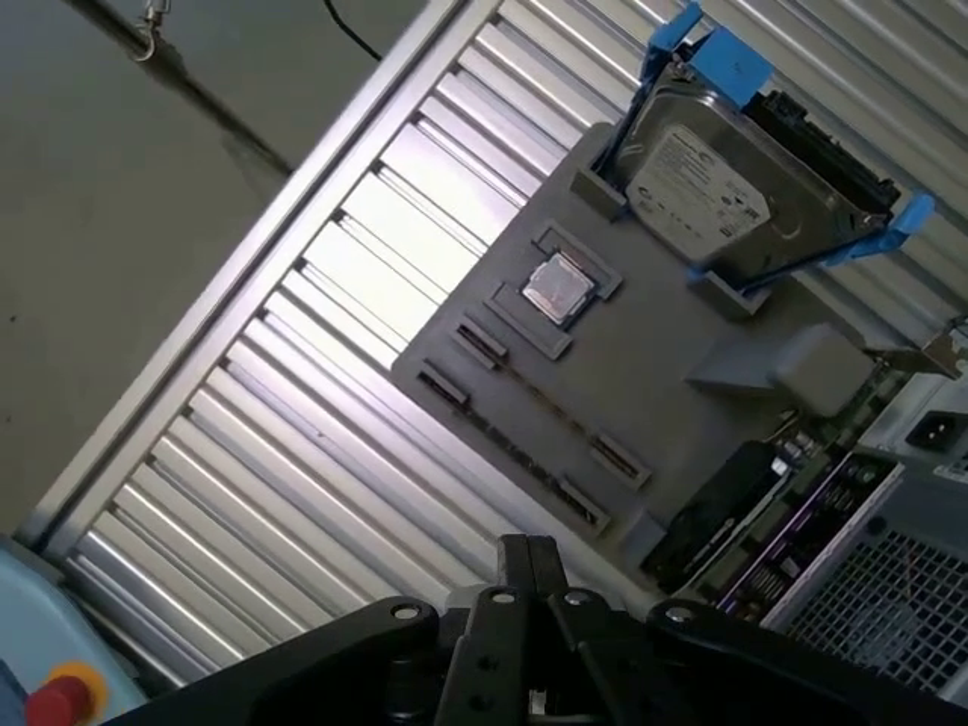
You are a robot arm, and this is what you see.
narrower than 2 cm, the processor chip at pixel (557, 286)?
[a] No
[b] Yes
a
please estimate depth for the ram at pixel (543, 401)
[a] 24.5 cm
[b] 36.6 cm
b
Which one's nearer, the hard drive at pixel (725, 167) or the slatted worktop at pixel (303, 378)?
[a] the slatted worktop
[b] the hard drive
b
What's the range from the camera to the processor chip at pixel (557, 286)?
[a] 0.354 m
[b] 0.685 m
a
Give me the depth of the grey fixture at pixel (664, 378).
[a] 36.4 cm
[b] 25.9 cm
a
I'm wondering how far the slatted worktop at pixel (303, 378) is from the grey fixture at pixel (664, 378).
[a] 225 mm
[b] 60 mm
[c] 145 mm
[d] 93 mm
a
